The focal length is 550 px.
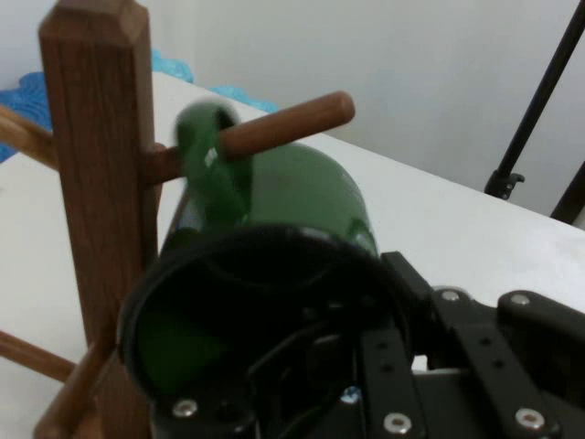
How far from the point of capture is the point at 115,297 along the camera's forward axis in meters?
0.190

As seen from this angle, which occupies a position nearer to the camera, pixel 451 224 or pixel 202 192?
pixel 202 192

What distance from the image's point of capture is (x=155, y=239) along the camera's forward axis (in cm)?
19.8

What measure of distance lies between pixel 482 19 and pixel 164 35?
1.779ft

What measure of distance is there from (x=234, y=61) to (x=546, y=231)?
68.6 cm

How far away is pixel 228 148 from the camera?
0.504 ft

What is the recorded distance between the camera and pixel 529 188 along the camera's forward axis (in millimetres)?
1052

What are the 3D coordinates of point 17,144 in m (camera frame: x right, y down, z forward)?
(-0.082, -0.022, 0.166)

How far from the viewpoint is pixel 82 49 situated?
14.0cm

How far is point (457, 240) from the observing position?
560mm

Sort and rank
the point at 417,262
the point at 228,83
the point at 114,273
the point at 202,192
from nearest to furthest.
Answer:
1. the point at 202,192
2. the point at 114,273
3. the point at 417,262
4. the point at 228,83

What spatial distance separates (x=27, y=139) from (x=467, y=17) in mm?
860

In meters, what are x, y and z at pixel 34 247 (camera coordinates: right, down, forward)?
(-0.215, 0.024, 0.463)

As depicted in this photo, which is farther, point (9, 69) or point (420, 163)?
point (420, 163)

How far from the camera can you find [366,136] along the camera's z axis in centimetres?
109.1

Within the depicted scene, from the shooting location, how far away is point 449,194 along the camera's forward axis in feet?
2.023

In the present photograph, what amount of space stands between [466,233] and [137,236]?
1.497ft
